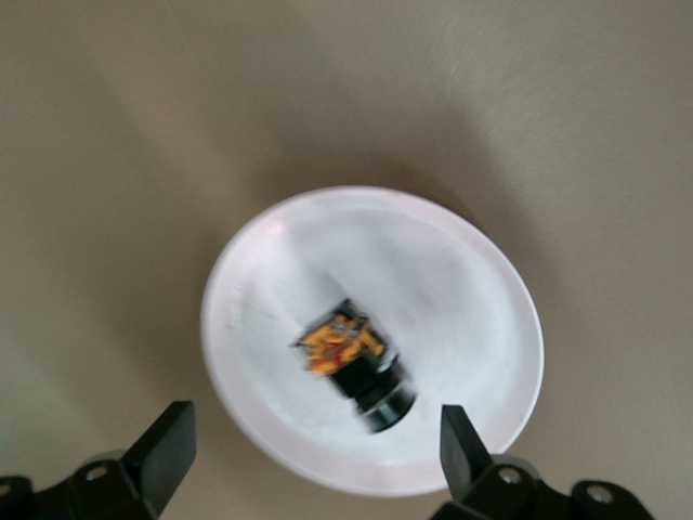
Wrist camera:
> I'm checking: pixel <441, 502> further than 20cm from the camera? Reply YES or NO.
YES
> I'd like the distance from the camera to pixel <648, 462>. Measure in cm. Roughly is fine.
Somewhere near 23cm.
> the depth at pixel <141, 496>? Measure in cm. Roughly is fine.
11cm, roughly.
> Which of the two, pixel <582, 140> or pixel <121, 141>, is further from the camera?
Farther: pixel <121, 141>
> how far pixel <121, 141> from pixel <141, 496>
Measure in cm. Roughly is fine.
Around 20cm.
